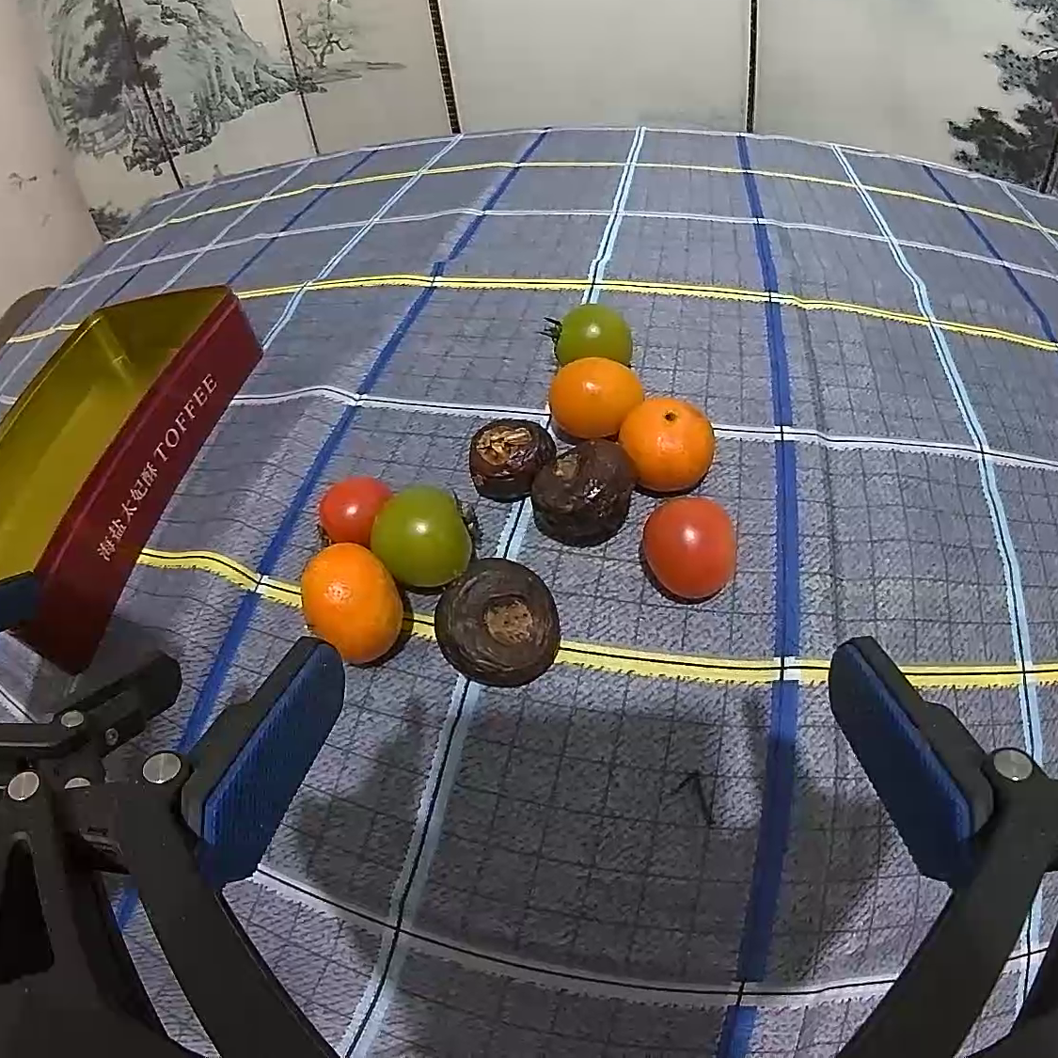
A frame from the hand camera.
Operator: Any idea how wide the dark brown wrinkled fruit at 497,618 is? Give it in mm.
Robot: About 39 millimetres.
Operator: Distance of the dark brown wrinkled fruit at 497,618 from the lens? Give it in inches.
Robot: About 7 inches.
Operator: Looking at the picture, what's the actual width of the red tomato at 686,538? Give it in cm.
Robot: About 3 centimetres.
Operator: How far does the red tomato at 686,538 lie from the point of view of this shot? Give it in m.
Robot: About 0.19 metres.
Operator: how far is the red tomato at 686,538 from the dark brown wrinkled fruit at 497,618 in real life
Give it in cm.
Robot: About 7 centimetres.
